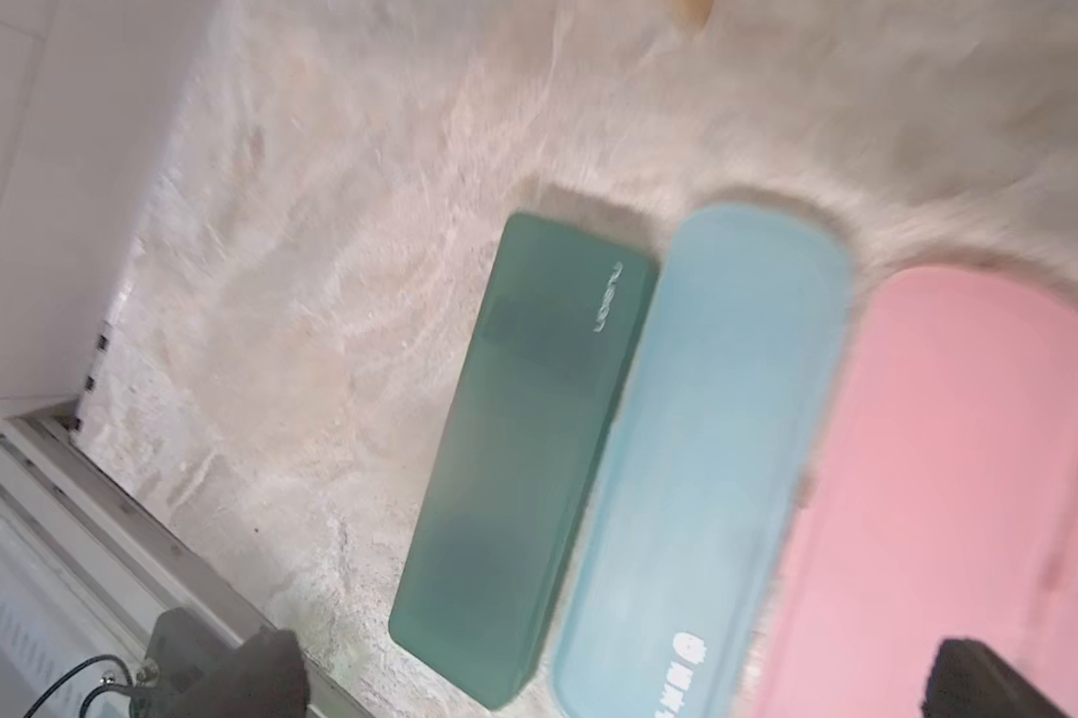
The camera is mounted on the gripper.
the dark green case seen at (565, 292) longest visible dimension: 210 millimetres
